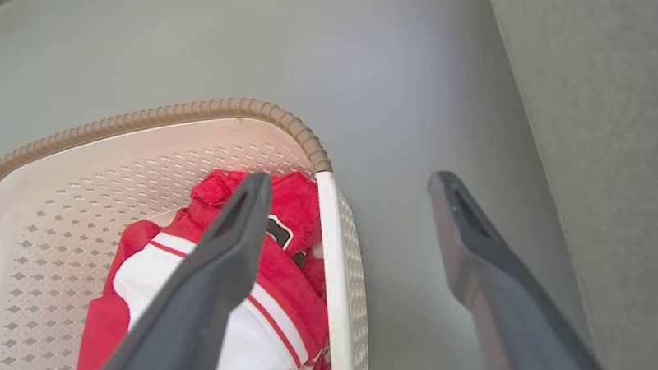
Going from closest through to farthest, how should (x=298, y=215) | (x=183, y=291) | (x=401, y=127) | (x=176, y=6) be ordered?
(x=183, y=291) → (x=298, y=215) → (x=401, y=127) → (x=176, y=6)

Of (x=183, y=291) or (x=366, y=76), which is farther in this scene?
(x=366, y=76)

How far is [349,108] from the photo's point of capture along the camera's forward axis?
36.3 cm

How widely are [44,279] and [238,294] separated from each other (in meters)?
0.31

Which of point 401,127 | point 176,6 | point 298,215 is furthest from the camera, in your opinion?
point 176,6

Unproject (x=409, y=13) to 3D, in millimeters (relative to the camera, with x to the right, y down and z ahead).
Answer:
(77, -162, 368)

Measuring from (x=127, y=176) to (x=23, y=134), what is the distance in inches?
11.59

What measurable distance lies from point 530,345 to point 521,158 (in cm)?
27.1

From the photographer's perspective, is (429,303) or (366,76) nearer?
(429,303)

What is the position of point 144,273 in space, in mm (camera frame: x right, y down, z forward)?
(-132, 63, 296)

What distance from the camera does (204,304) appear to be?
0.241 ft

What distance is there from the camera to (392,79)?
35.6cm

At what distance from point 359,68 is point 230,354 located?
0.846 ft

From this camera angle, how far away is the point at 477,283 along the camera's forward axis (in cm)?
7.8

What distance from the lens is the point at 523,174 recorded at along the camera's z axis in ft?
0.98

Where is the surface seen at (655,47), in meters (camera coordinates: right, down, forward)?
(0.087, -0.037, 0.101)

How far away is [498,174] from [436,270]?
8.7cm

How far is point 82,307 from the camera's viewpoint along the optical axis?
0.34 m

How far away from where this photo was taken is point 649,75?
107 millimetres

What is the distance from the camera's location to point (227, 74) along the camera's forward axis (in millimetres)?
420

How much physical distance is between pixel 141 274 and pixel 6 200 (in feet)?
0.37

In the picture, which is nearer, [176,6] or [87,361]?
[87,361]

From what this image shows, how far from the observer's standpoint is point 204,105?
0.816 ft
